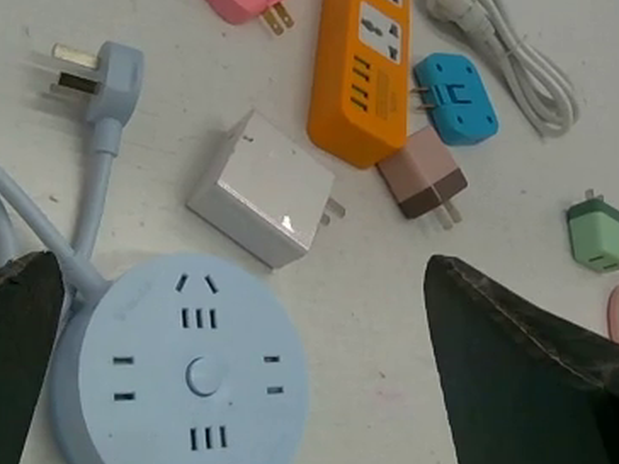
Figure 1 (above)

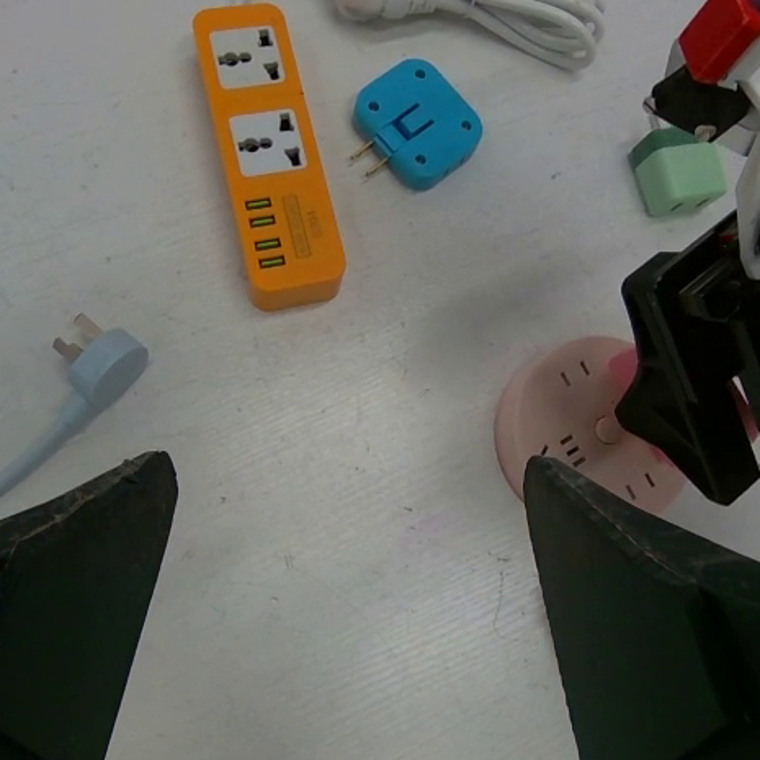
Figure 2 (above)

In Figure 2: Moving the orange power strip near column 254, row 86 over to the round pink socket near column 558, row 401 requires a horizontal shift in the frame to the right.
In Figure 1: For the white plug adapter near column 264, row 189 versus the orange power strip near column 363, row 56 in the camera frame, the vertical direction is down.
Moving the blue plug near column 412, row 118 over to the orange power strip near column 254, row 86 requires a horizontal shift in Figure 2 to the left.
